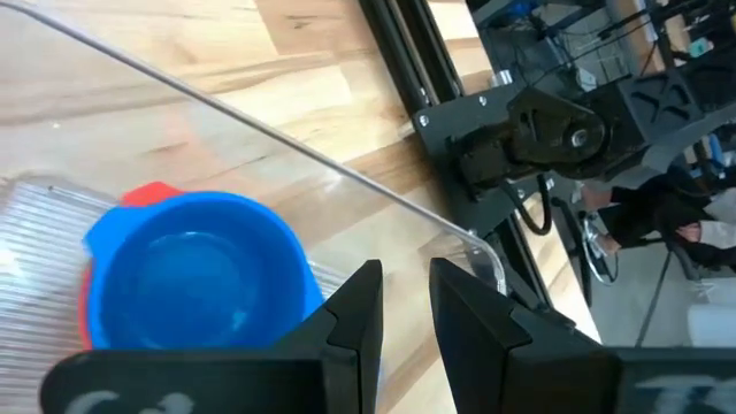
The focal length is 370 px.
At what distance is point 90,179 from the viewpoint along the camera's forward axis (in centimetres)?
18.0

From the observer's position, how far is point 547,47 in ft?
8.16

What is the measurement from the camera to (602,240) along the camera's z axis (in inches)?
83.68

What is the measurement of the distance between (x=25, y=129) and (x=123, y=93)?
0.151 ft

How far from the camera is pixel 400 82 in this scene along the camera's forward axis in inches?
13.25

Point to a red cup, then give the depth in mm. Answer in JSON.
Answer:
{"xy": [144, 196], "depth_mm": 142}

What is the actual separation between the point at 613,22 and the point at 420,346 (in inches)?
59.58

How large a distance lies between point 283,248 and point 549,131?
0.21m

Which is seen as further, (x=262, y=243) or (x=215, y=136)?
(x=215, y=136)

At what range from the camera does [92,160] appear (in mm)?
183

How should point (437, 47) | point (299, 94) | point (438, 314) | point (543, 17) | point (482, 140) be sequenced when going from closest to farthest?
1. point (438, 314)
2. point (299, 94)
3. point (482, 140)
4. point (437, 47)
5. point (543, 17)

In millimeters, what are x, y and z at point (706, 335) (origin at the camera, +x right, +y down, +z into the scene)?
(2982, 1103, 3278)

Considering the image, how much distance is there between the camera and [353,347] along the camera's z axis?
58mm

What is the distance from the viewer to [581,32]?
8.693 ft

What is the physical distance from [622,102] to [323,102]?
205mm

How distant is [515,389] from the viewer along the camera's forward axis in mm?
56

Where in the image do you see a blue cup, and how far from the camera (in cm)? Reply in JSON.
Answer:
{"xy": [201, 289], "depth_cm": 17.9}

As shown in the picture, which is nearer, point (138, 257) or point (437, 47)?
point (138, 257)

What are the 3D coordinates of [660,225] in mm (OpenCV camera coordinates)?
(1450, 74, 1846)
